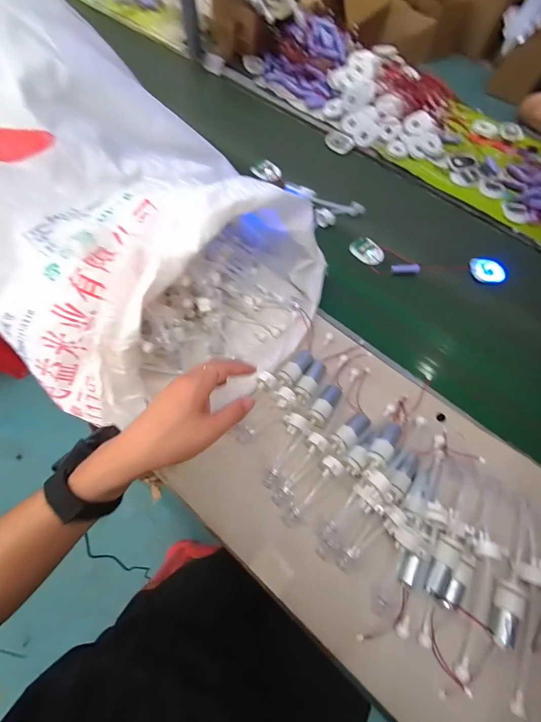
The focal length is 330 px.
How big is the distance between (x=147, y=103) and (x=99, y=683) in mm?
729

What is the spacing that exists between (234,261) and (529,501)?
20.81 inches

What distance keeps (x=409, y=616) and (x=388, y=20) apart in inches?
94.54

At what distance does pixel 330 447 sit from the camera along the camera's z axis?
428mm

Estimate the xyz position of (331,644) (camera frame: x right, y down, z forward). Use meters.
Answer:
(0.066, 0.307, 0.353)

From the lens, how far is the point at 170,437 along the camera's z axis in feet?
0.952

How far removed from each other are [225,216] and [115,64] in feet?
1.038

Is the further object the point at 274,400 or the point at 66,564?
the point at 66,564

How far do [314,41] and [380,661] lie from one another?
1215 millimetres

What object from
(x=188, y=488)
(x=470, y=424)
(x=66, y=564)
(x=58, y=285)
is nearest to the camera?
(x=58, y=285)

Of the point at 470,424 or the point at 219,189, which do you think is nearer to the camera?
the point at 219,189

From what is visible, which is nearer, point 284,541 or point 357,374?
point 284,541

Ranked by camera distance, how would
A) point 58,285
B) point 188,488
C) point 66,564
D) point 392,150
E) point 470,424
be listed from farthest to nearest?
point 66,564 > point 392,150 > point 470,424 > point 188,488 > point 58,285

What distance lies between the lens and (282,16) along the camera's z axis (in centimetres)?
78.9

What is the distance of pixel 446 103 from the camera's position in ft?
2.649

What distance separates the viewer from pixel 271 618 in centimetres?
44.5

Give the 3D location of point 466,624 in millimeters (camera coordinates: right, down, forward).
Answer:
(212, 286, 354)

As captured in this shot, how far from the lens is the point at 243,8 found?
0.816 m

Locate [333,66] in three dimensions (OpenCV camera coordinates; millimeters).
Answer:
(160, -753, 834)

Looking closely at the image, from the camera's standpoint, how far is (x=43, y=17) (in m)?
0.401

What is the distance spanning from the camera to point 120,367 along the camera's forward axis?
36.9 cm

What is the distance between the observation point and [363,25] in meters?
1.676

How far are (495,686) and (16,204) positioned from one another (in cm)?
77.2
